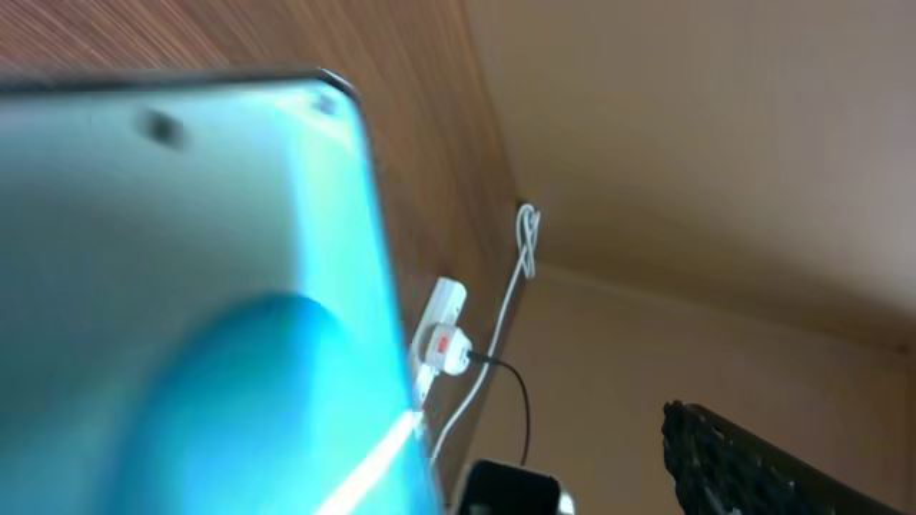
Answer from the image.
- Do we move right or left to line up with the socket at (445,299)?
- Left
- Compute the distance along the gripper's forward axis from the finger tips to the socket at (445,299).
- 38.9 cm
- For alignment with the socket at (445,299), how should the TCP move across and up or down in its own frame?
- Left: 1.5 cm / down: 20.5 cm
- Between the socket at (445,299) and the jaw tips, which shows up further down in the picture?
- The jaw tips
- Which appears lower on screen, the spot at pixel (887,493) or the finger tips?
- The spot at pixel (887,493)
